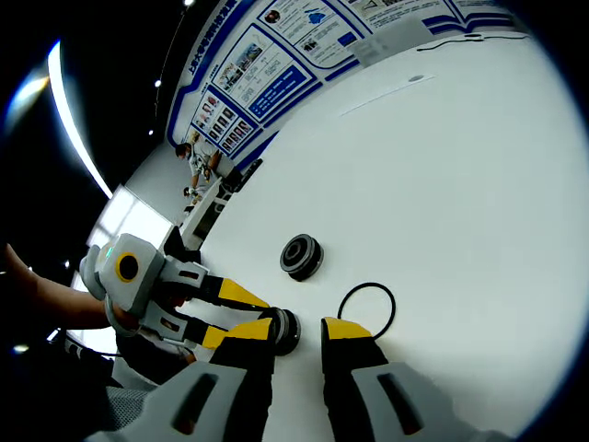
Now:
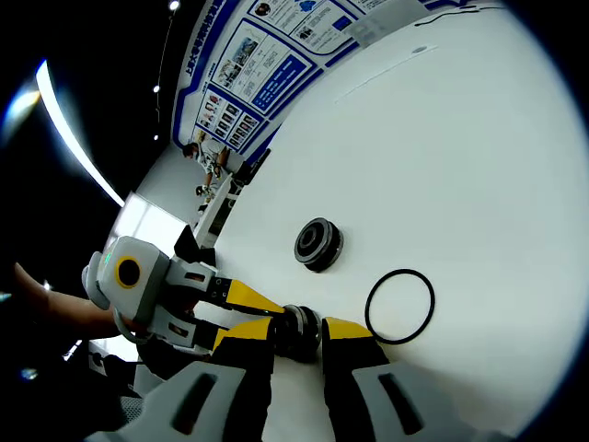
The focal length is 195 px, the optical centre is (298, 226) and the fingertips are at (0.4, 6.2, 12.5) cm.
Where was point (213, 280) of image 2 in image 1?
[206, 278]
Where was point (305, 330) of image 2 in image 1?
[287, 330]
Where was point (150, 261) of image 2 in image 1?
[148, 259]
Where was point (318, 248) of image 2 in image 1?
[301, 260]
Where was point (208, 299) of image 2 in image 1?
[200, 296]
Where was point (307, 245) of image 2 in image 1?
[292, 257]
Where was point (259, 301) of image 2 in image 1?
[247, 297]
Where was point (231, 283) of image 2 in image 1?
[223, 281]
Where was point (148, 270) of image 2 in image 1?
[145, 266]
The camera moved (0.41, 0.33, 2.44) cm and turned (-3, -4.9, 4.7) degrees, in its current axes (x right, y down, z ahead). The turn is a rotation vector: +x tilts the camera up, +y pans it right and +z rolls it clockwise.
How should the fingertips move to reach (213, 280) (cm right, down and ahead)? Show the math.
In image 1: (206, 278)
Lens distortion: too large to triangulate
Depth by eye ≈ 14.9 cm
Right of the camera ≈ -7.1 cm
Down from the camera ≈ 4.5 cm
Offset = (right, down, depth) − fingertips = (-7.1, 4.5, 14.9) − (0.4, 6.2, 12.5) = (-7.5, -1.7, 2.4) cm
Would closing now pinch that exact spot? no
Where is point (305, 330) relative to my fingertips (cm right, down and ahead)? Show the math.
In image 1: (287, 330)
Lens distortion: small
Corrected for the turn = (287, 330) rotated by (3, 4.9, -4.7) degrees = (312, 317)
Parallax in y = 317 − 330 = -13 px
Pixels from centre = 317 − 226 = 91 px
Depth = (focal length × move down − pixels from centre × move ahead) ÷ parallax = (195 × 0.33 − 91 × 2.44) ÷ (-13) = (64.35 − 222.04) ÷ (-13) = -157.69 ÷ (-13) = 12.1 cm
Right of the camera ≈ 0.5 cm
Down from the camera ≈ 7.1 cm
Offset = (right, down, depth) − fingertips = (0.5, 7.1, 12.1) − (0.4, 6.2, 12.5) = (0.1, 0.9, -0.4) cm
Would closing now pinch that exact spot? maybe
